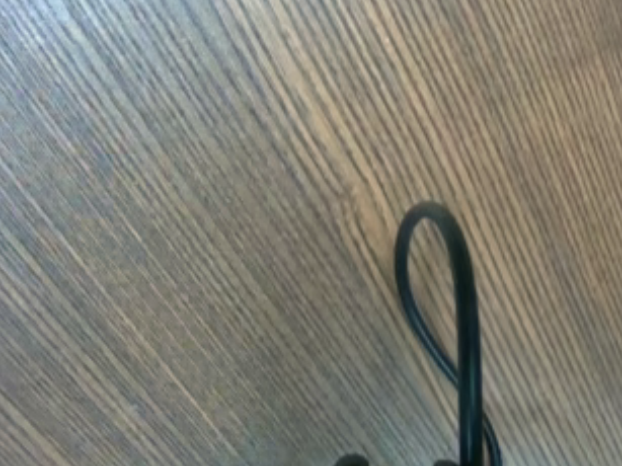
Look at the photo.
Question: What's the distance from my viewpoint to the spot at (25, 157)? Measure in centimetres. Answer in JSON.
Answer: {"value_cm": 16}

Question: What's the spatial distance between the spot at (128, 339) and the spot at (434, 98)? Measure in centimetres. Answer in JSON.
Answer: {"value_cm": 10}

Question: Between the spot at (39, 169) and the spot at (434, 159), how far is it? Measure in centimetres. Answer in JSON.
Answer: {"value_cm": 10}

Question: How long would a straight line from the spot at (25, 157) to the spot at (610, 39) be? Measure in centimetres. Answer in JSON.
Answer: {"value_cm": 15}

